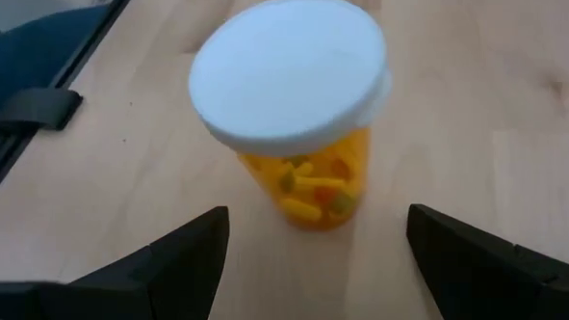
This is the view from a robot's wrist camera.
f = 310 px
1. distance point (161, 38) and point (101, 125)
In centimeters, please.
6.5 cm.
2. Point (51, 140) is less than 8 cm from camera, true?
No.
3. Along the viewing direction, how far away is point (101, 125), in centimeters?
16.5 cm.
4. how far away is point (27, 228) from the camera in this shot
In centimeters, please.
14.2 cm.
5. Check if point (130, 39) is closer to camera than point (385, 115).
No.
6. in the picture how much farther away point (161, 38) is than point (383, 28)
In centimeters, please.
3.8 cm.
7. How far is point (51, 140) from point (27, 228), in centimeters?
5.0 cm.
